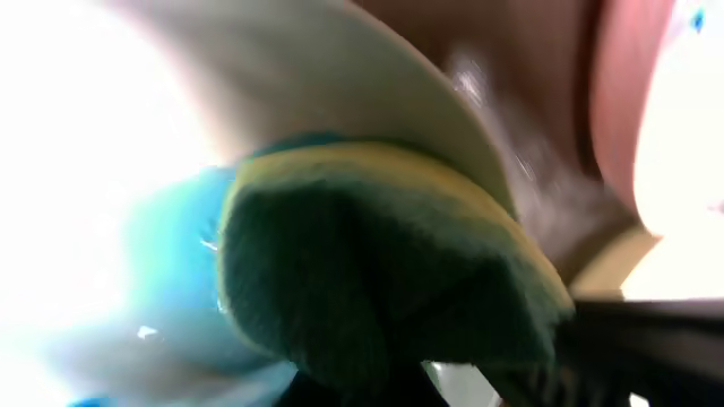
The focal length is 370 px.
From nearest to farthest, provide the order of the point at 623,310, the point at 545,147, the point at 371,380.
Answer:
the point at 371,380, the point at 623,310, the point at 545,147

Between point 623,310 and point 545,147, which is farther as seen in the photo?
point 545,147

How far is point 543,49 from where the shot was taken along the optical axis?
0.326 ft

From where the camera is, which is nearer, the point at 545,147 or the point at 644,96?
the point at 644,96

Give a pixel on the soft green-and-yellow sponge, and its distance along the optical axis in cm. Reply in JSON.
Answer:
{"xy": [373, 271], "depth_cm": 7.5}

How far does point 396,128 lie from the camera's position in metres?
0.08

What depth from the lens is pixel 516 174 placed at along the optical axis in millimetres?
113

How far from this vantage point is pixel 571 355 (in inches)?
3.33

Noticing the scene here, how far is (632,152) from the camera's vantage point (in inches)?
3.66

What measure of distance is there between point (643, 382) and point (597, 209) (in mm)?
96

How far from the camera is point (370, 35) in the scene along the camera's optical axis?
2.89 inches

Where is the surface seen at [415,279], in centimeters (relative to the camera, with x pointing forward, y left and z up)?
(7.5, -1.1, -1.5)

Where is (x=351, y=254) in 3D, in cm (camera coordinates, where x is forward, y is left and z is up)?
(7.4, 0.2, -1.0)

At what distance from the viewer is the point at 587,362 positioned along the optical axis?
0.266 feet

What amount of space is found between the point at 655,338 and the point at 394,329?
5.5 centimetres

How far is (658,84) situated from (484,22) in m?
0.04

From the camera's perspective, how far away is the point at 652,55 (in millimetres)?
79

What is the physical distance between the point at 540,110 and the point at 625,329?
0.06 meters
